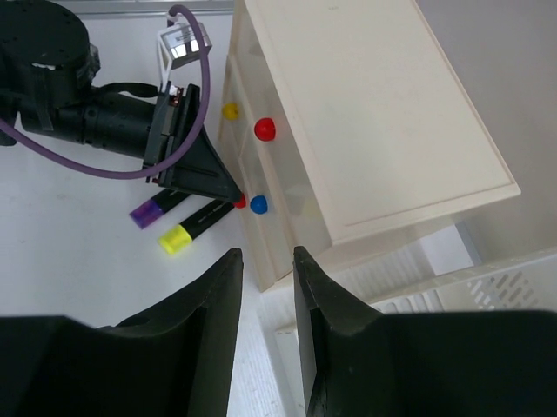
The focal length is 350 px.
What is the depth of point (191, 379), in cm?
6.7
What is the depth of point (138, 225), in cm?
41.8
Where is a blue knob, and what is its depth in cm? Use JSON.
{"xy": [258, 204], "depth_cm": 33.7}
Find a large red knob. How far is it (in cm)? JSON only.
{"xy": [265, 130], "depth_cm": 27.4}
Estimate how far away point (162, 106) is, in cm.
30.7
